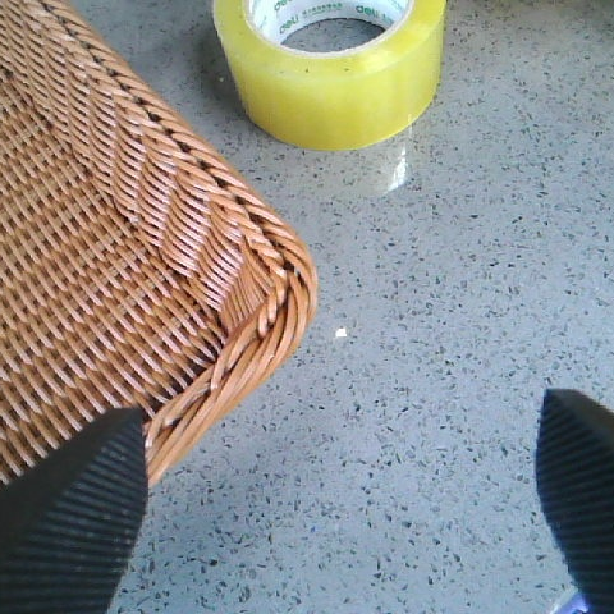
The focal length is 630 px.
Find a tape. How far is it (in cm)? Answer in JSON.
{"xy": [329, 65], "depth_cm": 28.0}
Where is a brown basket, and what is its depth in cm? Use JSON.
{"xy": [90, 256], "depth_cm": 28.7}
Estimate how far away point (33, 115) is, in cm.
32.5
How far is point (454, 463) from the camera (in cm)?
24.4
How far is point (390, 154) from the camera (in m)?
0.32
